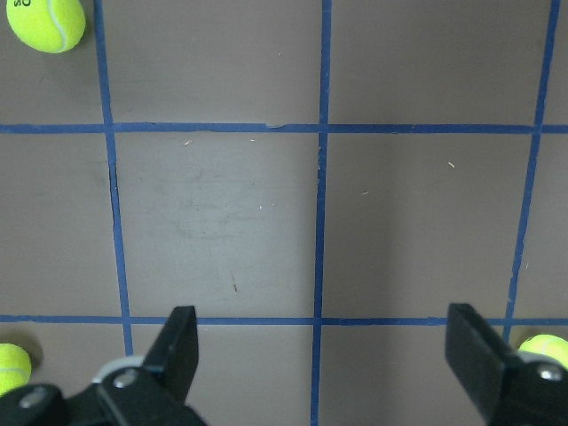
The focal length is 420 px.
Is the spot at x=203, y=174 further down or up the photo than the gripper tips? The spot at x=203, y=174 is further up in the photo.
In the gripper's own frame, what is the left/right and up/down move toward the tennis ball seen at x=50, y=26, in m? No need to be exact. Move 0.24 m left and 0.16 m up.
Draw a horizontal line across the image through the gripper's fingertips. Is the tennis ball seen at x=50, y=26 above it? Yes.
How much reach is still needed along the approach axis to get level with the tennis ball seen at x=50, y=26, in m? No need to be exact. 0.26 m from the fingertips.
